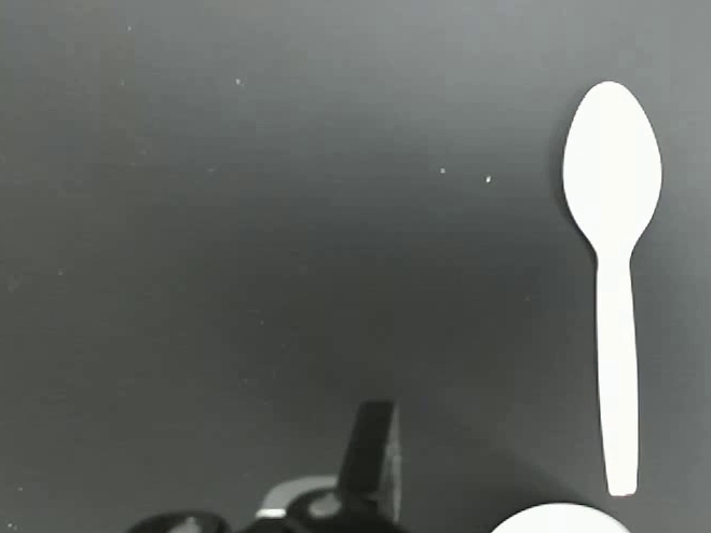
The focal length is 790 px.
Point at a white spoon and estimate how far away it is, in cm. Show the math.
Position in the image: (614, 175)
Opposite edges: (612, 82), (612, 494)
Size in the image = 494 - 82 = 412 px
Real size ≈ 14.6 cm
Distance = focal length × real size / size in the image = 790 × 14.6 / 412 = 28.0 cm
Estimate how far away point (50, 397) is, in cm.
28.3
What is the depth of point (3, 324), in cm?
27.5
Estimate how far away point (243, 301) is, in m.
0.273
